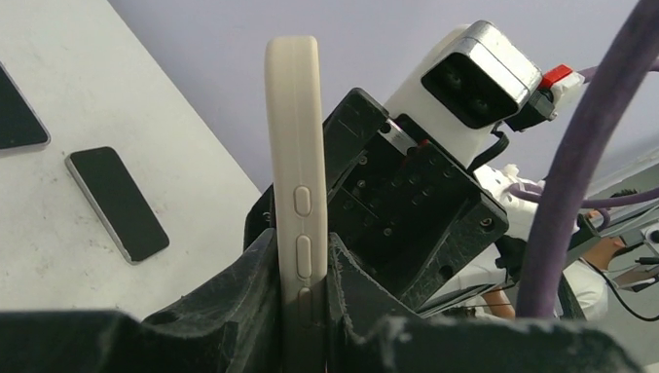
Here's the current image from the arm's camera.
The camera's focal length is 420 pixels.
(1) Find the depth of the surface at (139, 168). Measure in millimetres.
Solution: 558 mm
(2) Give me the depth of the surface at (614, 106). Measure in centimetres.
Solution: 8.3 cm
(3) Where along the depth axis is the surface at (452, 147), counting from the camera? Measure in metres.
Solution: 0.230 m
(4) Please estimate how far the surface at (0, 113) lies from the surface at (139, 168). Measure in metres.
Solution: 0.172 m
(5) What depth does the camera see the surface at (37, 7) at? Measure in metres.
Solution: 0.547 m
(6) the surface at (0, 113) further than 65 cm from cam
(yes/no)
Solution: no
